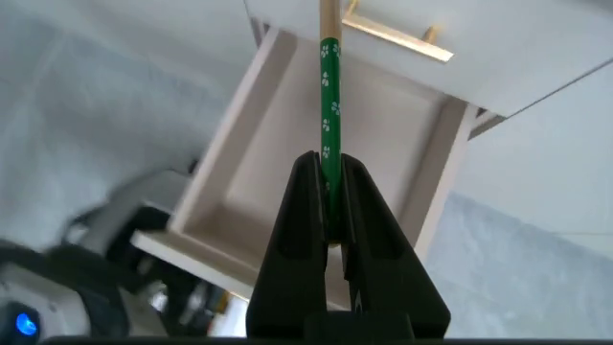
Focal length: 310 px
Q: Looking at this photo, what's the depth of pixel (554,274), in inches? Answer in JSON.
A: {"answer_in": 34.7}
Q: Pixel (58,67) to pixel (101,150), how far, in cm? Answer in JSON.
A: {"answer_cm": 32.9}
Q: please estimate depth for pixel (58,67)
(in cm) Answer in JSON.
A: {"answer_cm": 105.3}
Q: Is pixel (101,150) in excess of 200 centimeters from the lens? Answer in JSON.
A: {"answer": false}
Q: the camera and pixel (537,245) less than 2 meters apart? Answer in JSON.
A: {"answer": true}
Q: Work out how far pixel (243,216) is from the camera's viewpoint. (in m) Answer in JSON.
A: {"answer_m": 0.588}
